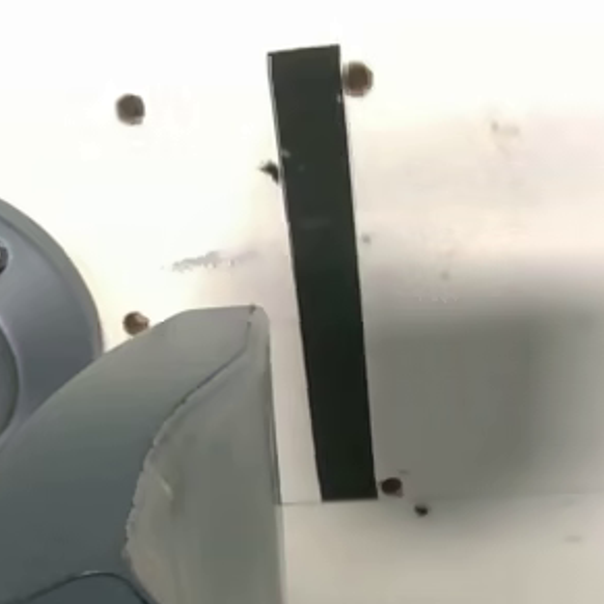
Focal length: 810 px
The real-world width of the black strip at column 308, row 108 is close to 1.9 cm.
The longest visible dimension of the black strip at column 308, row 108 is 14.8 cm.
